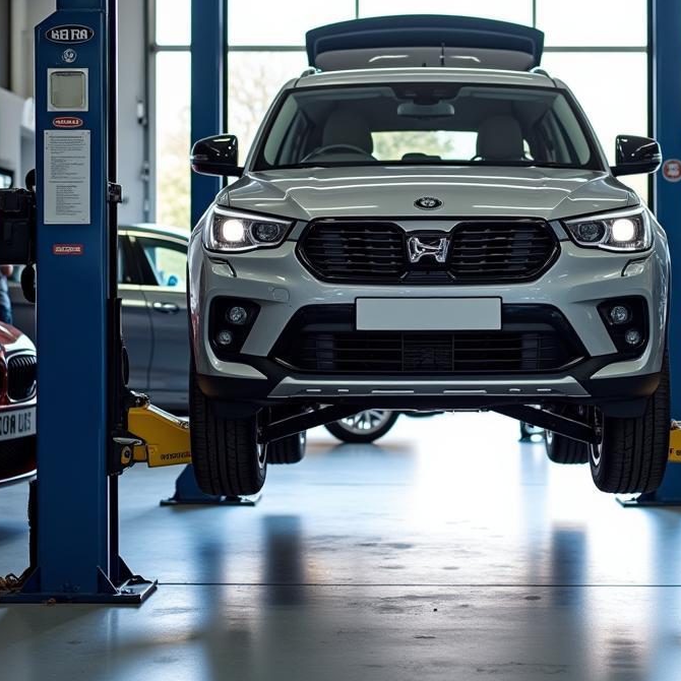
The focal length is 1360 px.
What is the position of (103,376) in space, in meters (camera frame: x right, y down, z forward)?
(-0.82, 0.12, 4.73)

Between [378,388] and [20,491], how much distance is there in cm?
401

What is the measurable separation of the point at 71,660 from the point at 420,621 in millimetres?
1107

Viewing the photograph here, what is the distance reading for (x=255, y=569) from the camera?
5277mm

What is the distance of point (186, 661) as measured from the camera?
392cm

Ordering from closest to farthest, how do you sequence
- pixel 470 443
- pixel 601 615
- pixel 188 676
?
pixel 188 676
pixel 601 615
pixel 470 443

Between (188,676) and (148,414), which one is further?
(148,414)

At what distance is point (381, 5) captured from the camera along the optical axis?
639 inches

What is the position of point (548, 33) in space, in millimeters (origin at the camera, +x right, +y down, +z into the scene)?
(2481, -3673, 15989)

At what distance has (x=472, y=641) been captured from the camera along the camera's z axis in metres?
4.11

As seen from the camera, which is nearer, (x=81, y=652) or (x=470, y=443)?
(x=81, y=652)

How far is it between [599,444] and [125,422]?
1.65 meters

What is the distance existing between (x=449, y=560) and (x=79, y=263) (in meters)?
1.90

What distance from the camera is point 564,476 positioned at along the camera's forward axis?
810cm

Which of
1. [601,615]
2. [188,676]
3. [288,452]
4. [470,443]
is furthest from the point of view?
[470,443]

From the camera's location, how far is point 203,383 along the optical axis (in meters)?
4.32

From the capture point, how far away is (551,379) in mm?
4132

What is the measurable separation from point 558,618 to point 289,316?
133cm

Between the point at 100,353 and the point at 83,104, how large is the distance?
0.86 meters

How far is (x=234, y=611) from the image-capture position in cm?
456

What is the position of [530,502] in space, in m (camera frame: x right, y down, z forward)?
(0.98, 0.84, 7.02)

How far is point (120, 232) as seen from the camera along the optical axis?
375 inches

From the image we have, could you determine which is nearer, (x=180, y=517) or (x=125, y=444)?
(x=125, y=444)
